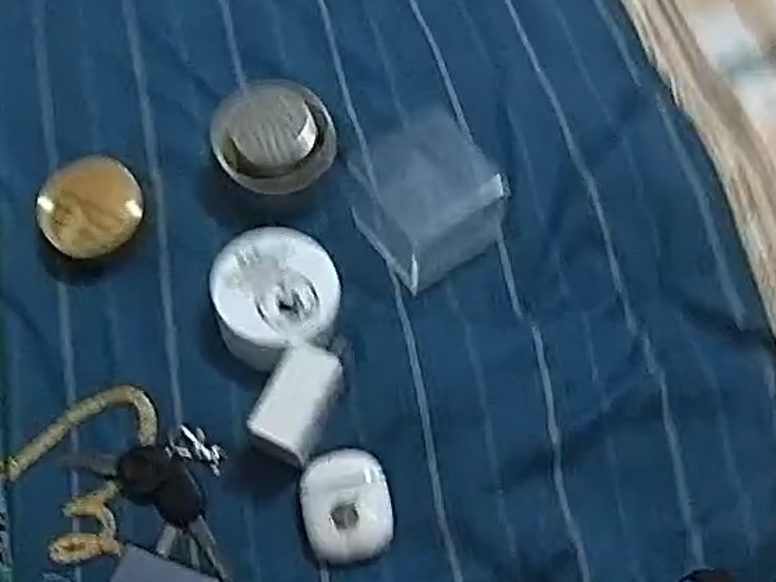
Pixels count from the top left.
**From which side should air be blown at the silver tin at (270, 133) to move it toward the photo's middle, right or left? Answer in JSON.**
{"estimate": "left"}

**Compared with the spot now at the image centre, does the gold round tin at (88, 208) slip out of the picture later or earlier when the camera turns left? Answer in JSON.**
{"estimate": "later"}

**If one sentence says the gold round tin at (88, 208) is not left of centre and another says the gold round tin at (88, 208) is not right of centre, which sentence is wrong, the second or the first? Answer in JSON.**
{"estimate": "the first"}

